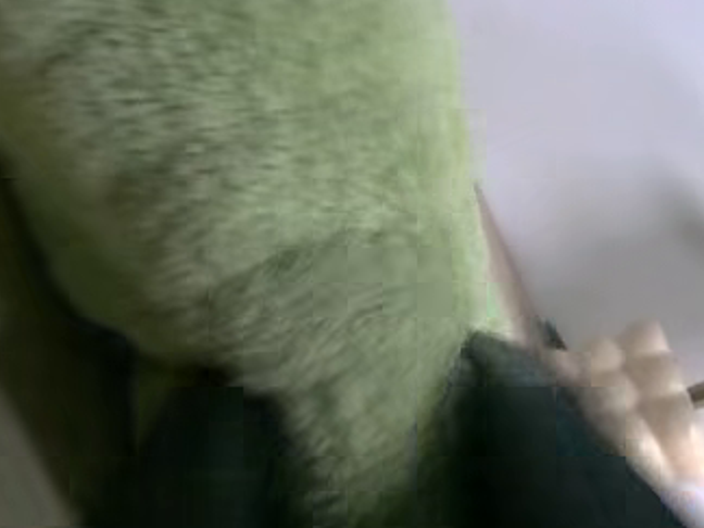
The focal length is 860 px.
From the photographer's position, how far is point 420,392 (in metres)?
0.076

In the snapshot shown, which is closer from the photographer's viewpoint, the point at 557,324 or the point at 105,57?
the point at 105,57

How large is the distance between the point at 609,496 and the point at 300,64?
0.044m

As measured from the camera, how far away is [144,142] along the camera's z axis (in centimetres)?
6.9

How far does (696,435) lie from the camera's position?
52.7 centimetres

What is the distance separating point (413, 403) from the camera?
76 mm

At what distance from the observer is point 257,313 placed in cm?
7.1

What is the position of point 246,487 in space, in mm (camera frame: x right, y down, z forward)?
(-8, 17, 64)

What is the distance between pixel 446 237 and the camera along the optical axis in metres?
0.083

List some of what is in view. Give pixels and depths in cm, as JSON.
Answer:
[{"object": "towel", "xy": [194, 46], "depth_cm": 7.0}]

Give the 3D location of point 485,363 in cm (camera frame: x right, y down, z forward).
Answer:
(1.2, 0.9, 7.9)

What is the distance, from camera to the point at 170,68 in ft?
0.228

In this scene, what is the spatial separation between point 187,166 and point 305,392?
0.021 metres

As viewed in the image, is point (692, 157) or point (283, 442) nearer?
point (283, 442)

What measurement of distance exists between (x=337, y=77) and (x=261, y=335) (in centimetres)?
2.4

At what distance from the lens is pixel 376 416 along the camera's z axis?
0.074 metres
